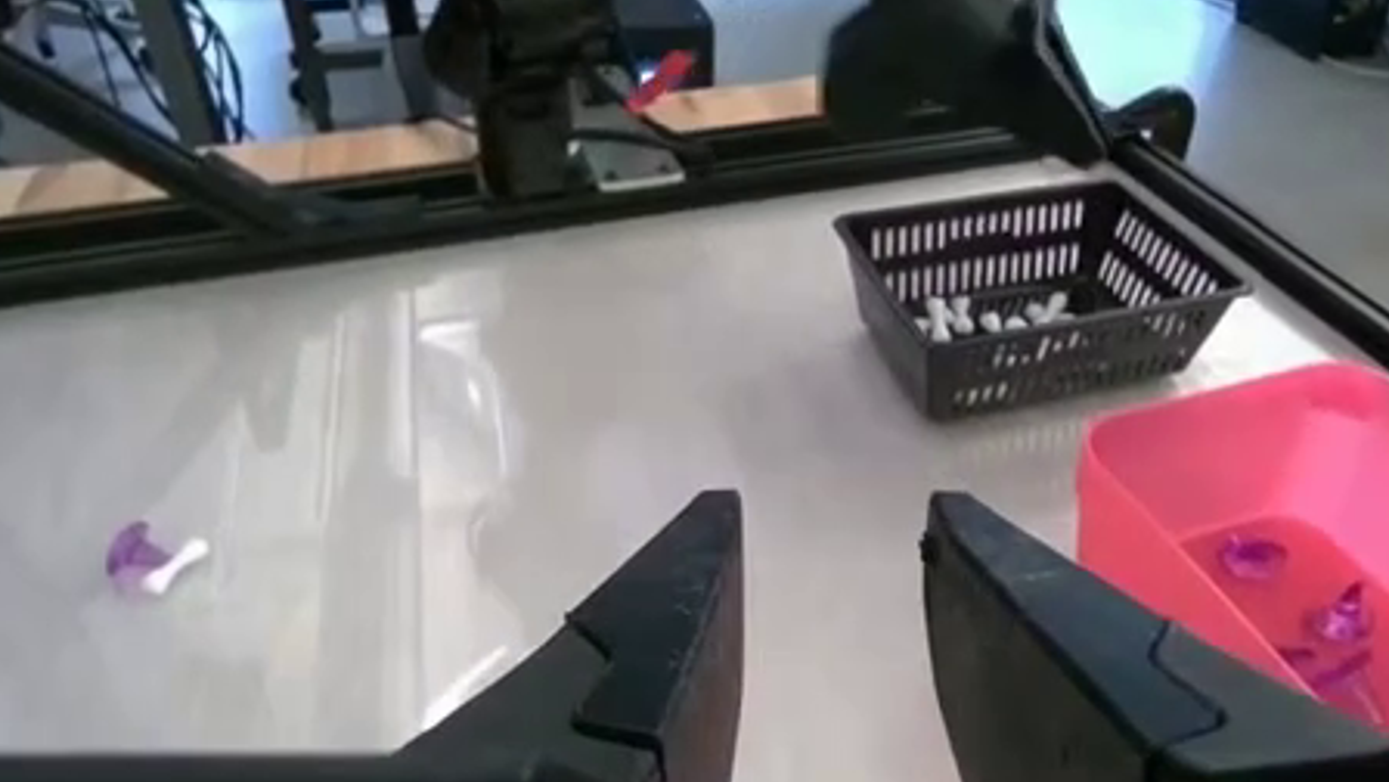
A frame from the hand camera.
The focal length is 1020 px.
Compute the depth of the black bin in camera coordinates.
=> 51.3 centimetres.
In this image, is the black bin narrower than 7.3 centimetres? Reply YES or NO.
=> NO.
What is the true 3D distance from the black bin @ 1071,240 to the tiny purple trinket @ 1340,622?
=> 23.3 centimetres.
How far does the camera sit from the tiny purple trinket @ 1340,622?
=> 34.4 centimetres.
